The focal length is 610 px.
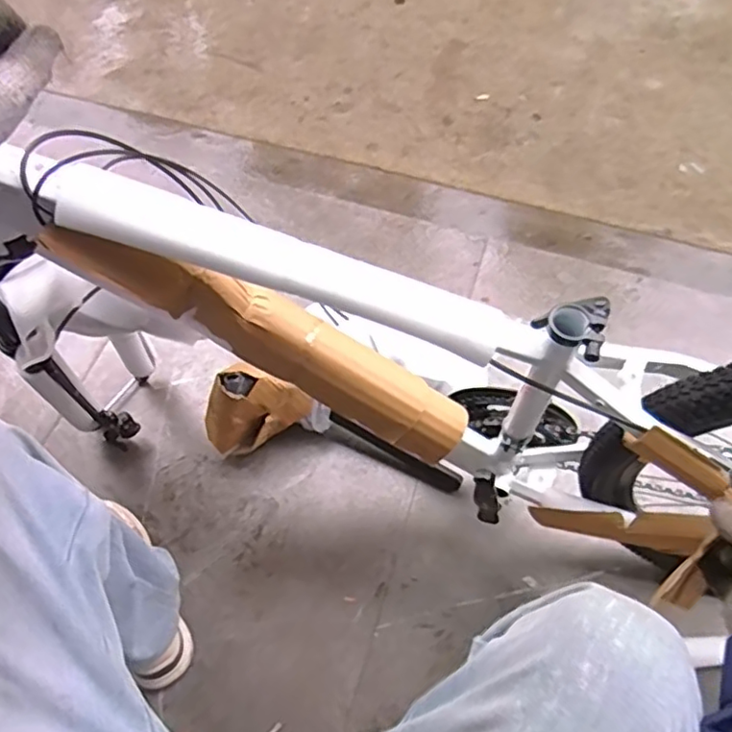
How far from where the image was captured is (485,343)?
0.528 m

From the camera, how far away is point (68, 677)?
0.453m

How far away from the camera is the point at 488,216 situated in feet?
5.151

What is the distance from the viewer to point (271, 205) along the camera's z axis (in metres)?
1.407

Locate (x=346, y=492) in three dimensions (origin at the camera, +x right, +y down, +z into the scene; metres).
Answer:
(-0.031, 0.198, 0.957)

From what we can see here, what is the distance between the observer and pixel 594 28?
1906mm

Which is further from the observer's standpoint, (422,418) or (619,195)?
(619,195)

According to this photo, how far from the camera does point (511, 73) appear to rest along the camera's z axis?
1791 mm

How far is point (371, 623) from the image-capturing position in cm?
86.3

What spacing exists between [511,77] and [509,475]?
4.708 ft

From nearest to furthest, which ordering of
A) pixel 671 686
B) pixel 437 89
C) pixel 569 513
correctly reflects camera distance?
pixel 671 686 < pixel 569 513 < pixel 437 89

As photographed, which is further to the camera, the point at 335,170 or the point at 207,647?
the point at 335,170

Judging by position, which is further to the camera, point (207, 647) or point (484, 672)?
point (207, 647)

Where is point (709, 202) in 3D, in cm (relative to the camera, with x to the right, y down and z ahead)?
(88.7, -42.3, 157.7)

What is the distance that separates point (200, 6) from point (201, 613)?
82.48 inches

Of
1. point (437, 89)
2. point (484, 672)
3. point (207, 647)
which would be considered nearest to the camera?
point (484, 672)

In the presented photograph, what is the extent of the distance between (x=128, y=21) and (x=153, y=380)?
1658 millimetres

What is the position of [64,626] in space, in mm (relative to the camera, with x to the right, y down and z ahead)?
(-227, 196, 460)

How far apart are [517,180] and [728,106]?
2.262 ft

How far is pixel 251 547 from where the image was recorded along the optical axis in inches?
36.21

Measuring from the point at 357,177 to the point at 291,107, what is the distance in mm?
354

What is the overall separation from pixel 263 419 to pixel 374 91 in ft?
4.124

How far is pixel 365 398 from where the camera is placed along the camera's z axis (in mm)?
671
